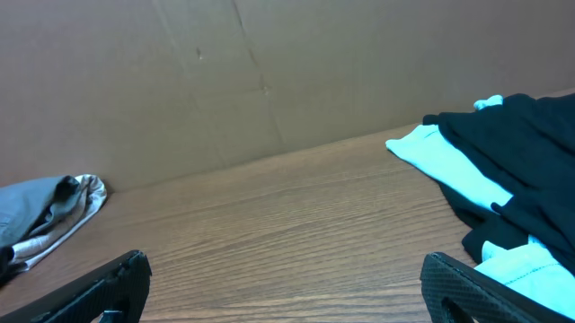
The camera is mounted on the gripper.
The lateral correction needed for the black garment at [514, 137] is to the right.
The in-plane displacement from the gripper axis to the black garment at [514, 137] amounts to 318 millimeters to the right and 67 millimeters down.
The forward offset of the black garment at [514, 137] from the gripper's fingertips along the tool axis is 310 millimeters.
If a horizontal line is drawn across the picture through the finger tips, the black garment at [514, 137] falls above it.
